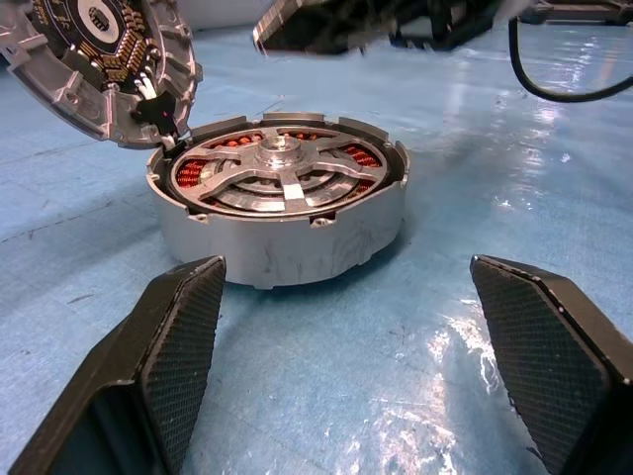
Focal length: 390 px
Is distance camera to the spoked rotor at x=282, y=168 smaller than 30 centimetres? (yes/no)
Yes
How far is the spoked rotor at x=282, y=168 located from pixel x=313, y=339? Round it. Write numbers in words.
Six centimetres
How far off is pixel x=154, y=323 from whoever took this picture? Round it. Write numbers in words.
Seven centimetres
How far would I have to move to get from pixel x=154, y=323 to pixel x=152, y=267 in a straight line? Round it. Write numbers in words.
Eight centimetres
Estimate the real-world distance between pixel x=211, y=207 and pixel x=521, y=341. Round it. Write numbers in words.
Nine centimetres
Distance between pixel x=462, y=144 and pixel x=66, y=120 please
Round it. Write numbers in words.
Twenty-two centimetres
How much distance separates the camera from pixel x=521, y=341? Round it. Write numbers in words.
Eight centimetres
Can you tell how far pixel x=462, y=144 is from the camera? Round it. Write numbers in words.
Twenty-five centimetres
